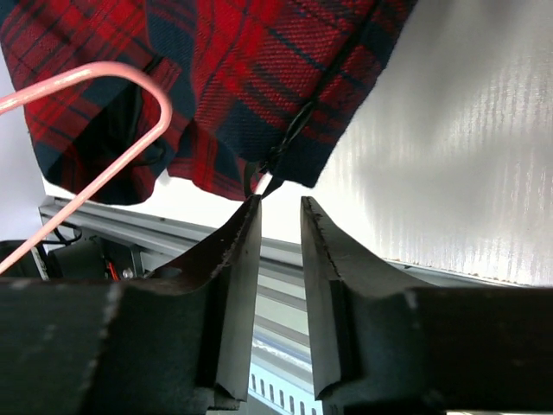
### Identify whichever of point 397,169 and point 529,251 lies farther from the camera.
Point 397,169.

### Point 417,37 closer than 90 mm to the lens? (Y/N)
N.

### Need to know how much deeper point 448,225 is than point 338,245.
83 mm.

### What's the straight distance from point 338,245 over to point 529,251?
115 mm.

